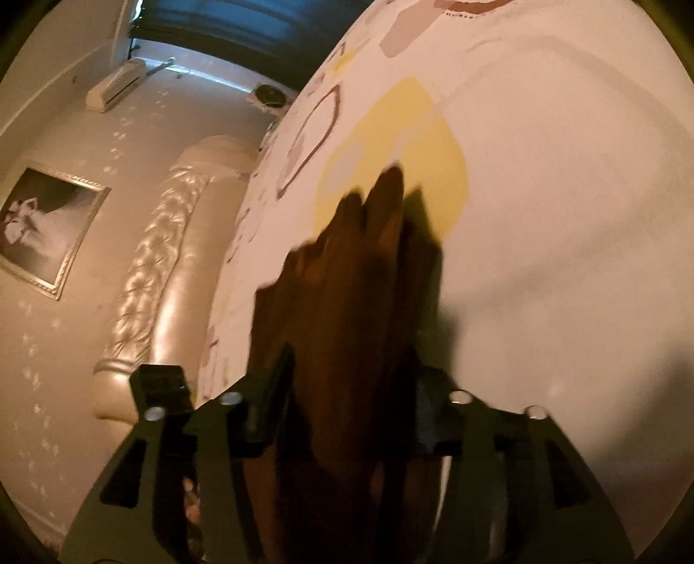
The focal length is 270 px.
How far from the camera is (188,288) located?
46.33 inches

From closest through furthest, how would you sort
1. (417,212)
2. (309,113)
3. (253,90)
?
(417,212) < (309,113) < (253,90)

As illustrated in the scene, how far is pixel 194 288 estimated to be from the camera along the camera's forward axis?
119.0 cm

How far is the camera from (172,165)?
1.489 metres

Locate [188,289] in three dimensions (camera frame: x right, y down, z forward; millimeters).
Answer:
(-796, 47, 1173)

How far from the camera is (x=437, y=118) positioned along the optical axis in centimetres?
15.4

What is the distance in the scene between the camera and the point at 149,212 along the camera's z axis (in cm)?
128.2

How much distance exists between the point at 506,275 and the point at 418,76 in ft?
0.704

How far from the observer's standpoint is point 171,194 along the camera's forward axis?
136.1 centimetres

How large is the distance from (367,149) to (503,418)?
242 millimetres

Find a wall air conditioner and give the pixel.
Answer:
[116, 87]

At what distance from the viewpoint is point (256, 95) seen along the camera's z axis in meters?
2.083

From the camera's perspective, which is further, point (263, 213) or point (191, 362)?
point (191, 362)

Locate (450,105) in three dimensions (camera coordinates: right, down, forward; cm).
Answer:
(7.1, -11.9, 14.5)

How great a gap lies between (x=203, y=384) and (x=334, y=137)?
95.1 cm

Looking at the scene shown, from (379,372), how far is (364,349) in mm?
11

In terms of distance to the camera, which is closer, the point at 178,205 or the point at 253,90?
the point at 178,205

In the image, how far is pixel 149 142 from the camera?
5.091 ft
